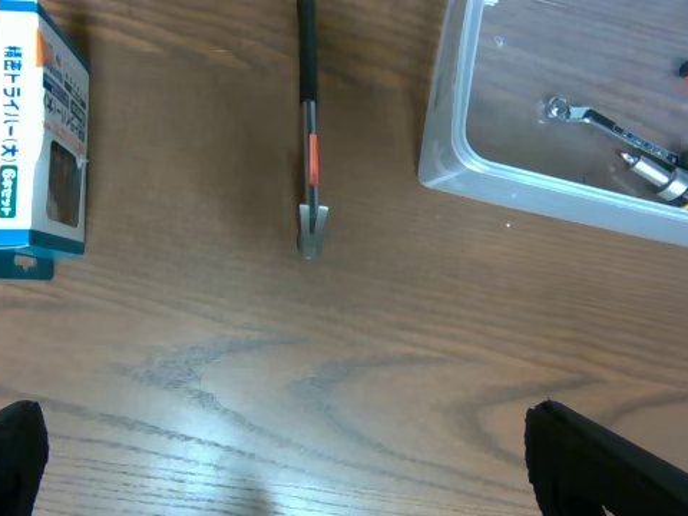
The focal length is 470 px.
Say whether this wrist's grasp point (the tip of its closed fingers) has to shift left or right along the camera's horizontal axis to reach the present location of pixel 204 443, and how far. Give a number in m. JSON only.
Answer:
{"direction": "left", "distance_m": 0.084}

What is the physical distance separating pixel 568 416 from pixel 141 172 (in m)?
0.295

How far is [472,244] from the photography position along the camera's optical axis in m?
0.343

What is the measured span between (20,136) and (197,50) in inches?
5.49

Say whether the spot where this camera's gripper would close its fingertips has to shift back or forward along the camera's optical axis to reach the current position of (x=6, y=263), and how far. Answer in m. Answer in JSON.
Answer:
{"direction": "forward", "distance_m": 0.139}

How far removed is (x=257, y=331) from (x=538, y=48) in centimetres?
29.7

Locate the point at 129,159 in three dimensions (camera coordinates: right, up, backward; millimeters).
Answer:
(-146, 67, -306)

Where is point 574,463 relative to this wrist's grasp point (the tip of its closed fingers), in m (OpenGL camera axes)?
(0.049, -0.002, 0.010)

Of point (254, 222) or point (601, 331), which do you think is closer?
point (254, 222)

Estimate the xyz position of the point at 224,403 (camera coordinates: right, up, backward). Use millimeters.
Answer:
(-81, -98, -306)

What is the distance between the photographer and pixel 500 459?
337 mm

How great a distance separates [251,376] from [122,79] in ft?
0.730

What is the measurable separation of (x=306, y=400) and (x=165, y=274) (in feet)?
0.420

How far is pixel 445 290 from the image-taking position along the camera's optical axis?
338 millimetres

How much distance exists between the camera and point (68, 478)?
28.6 centimetres

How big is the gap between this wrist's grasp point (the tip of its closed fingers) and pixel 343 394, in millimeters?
234

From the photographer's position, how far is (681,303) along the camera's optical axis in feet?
1.208

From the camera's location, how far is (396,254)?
33.3 cm

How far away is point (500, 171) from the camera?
24.7 centimetres

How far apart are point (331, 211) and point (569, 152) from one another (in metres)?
0.186

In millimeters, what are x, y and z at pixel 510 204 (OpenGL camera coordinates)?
(117, 38, -340)

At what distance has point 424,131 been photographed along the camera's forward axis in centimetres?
33.5

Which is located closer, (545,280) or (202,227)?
(202,227)

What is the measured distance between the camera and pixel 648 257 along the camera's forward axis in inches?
14.42

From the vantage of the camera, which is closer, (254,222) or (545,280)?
(254,222)
